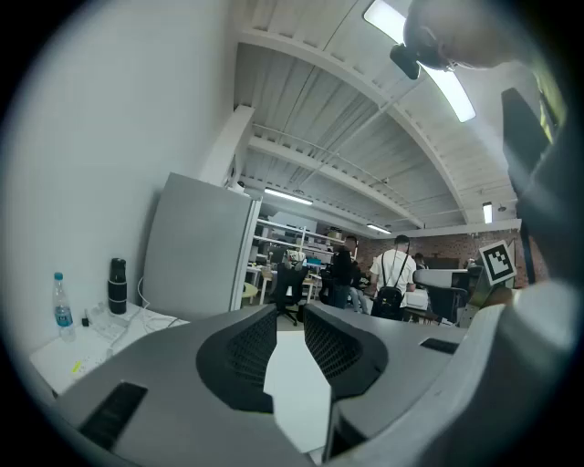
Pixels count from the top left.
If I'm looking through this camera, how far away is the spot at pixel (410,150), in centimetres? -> Roughly 146.4cm.
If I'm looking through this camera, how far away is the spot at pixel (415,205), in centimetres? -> Roughly 281.7cm.
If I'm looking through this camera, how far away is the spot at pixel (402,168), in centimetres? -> Roughly 185.0cm.
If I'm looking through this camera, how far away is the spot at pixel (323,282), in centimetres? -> Roughly 275.8cm.
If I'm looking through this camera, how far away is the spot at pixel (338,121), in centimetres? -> Roughly 144.9cm.
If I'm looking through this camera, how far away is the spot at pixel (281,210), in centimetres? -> Roughly 406.6cm.
